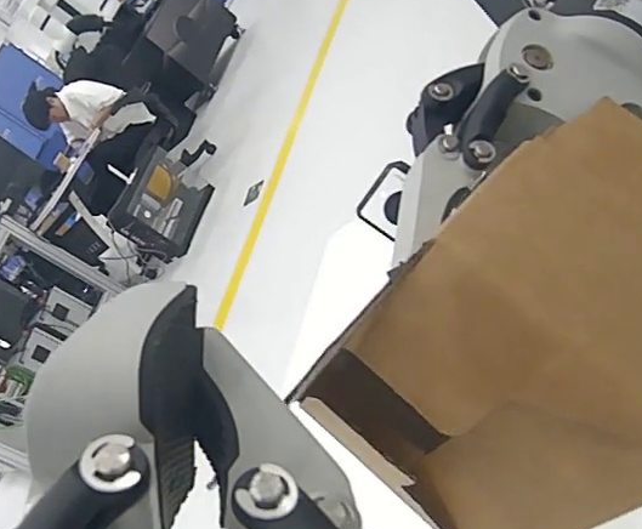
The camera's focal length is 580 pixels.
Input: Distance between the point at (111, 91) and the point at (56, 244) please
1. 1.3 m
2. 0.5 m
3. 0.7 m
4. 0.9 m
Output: 4
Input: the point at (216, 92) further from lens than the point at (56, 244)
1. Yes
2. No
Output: 1
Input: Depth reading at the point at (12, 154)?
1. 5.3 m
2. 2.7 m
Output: 2
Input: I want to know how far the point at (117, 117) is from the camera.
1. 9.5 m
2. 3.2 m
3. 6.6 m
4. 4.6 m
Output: 2
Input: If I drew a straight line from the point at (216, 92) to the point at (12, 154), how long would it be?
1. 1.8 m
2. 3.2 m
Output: 1
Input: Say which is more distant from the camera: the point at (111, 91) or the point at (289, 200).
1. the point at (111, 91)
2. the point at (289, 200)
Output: 1
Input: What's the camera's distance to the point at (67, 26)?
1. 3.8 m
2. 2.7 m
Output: 1
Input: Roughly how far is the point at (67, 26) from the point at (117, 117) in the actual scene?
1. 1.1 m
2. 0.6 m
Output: 1
